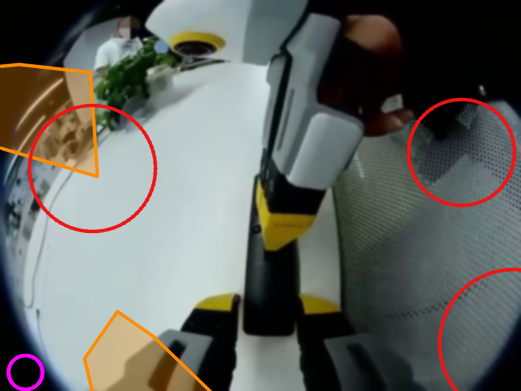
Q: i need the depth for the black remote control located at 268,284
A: Looks like 11.7 cm.
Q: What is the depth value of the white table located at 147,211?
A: Roughly 17.0 cm.
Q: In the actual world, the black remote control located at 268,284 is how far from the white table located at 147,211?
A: It comes to 16.4 cm.
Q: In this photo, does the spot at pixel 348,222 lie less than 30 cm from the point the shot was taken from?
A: yes
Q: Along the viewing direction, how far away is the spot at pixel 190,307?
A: 11.6 cm.
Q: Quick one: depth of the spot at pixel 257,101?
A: I'd estimate 32.3 cm.
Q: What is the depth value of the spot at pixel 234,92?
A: Approximately 38.2 cm.
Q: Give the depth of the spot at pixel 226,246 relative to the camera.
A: 14.8 cm, roughly.
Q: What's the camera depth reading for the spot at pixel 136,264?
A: About 13.4 cm from the camera.
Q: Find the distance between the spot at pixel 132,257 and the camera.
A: Somewhere near 13.8 cm.
